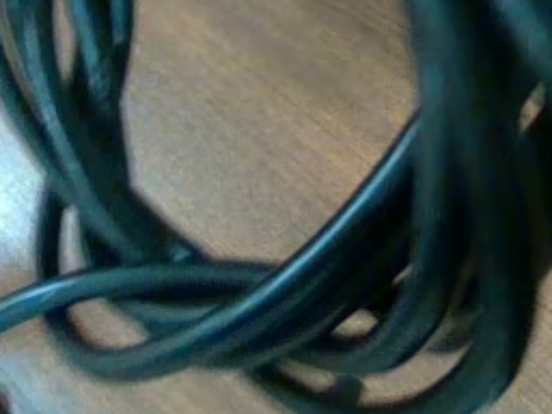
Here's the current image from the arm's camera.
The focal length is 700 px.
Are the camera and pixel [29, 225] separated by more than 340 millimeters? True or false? True
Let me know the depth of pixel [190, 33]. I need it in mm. It's 473 millimeters away.
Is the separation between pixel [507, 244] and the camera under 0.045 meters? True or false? False
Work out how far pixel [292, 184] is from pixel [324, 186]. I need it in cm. Straight line: 2.0 centimeters.
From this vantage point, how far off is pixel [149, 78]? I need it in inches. It's about 18.5 inches away.
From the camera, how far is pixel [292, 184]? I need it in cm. It's 41.7 centimeters away.
